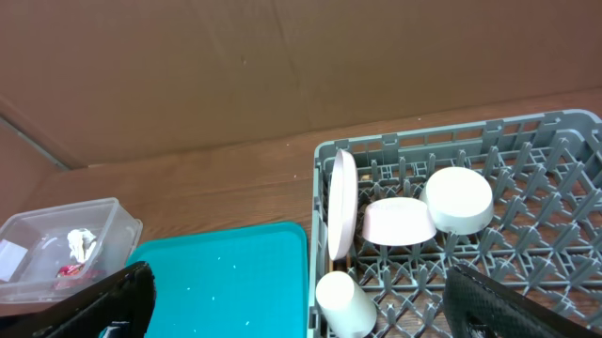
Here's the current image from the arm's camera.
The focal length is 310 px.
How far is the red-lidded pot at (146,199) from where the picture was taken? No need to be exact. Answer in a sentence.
I'd need a view that shows the red-lidded pot, and this one doesn't.
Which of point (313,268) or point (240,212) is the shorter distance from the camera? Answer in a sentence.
Point (313,268) is closer.
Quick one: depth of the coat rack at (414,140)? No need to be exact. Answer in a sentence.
I can't find the coat rack in this picture.
